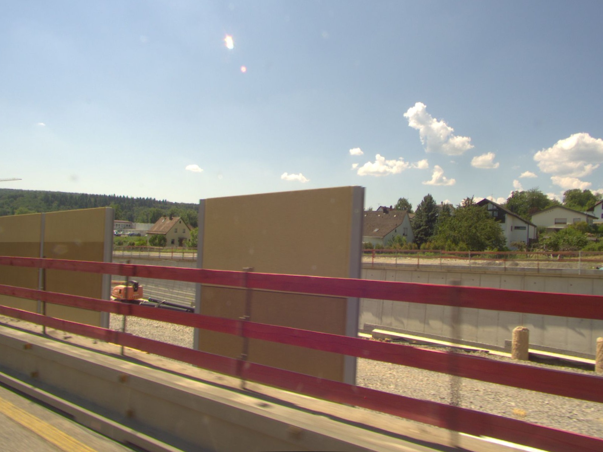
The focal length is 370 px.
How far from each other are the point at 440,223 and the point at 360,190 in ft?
210

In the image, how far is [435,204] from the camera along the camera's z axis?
2934 inches

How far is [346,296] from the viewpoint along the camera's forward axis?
845cm

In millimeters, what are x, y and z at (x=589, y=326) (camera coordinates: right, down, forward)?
(17916, 5992, 22894)

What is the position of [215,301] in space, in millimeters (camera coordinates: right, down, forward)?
(-2455, 2069, 10581)

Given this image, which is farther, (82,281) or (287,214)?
(82,281)

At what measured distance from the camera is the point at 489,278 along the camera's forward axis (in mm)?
26411

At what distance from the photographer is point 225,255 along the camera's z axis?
413 inches

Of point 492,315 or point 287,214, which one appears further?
point 492,315

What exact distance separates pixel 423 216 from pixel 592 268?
46394 mm

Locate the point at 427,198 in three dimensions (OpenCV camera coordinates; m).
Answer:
(25.52, -5.38, 74.52)

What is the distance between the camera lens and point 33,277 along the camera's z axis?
16.7m

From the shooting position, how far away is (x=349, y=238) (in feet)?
27.8

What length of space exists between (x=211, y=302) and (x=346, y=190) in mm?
5164

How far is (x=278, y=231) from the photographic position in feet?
31.3

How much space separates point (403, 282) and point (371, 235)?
34.7 m

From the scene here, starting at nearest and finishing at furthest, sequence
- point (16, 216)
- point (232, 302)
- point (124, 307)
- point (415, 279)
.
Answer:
point (232, 302), point (16, 216), point (415, 279), point (124, 307)

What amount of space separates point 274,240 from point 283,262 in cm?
59

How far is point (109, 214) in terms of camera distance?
1370 cm

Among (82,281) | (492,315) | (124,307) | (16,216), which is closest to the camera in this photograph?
(82,281)

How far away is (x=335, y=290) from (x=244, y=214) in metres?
3.33

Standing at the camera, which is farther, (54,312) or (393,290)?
(393,290)

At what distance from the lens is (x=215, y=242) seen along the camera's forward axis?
10710 millimetres
